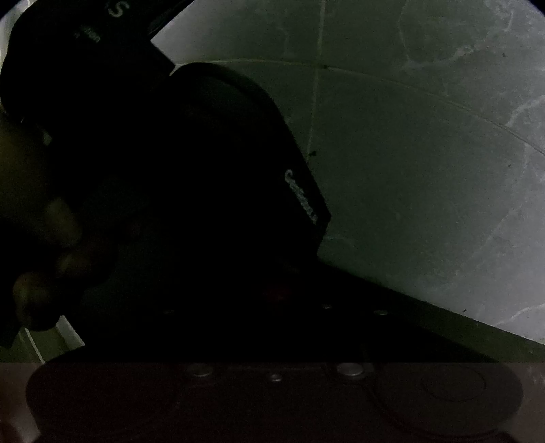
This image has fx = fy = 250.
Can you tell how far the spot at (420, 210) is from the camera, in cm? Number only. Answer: 14.5
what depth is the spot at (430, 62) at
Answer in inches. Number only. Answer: 3.6
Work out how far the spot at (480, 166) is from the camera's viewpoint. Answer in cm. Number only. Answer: 10.7
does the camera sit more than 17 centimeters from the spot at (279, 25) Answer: Nope.
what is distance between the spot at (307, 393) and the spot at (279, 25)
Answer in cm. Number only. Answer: 17.2
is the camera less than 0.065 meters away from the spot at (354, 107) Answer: Nope.
